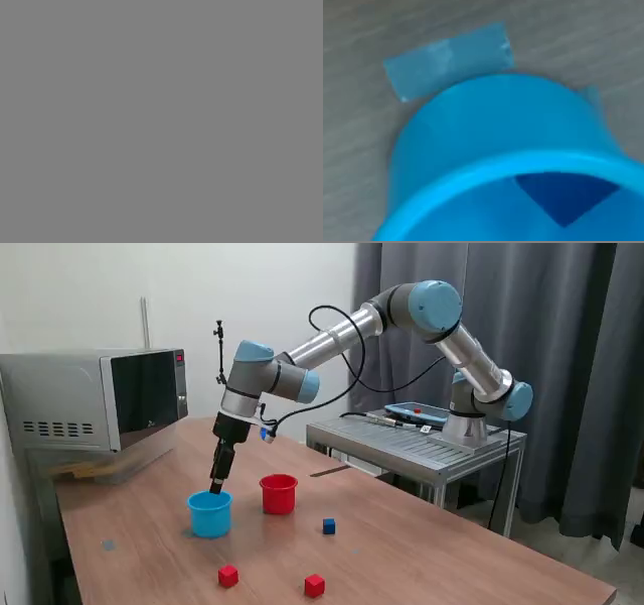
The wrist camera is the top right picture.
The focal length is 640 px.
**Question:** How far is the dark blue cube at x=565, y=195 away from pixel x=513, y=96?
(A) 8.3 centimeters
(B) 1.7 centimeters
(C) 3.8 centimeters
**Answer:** (C)

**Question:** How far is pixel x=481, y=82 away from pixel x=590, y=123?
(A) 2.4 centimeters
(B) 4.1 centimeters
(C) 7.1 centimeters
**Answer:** (B)

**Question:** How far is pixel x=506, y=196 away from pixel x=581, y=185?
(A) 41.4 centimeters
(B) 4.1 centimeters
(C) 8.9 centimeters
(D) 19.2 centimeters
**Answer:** (B)

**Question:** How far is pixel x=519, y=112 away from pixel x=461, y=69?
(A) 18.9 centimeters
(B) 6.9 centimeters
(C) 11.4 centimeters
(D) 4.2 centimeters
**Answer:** (D)

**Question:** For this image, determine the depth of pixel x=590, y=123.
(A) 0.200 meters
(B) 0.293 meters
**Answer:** (A)

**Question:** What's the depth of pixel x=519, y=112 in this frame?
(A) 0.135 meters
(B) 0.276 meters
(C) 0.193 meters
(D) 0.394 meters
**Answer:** (C)

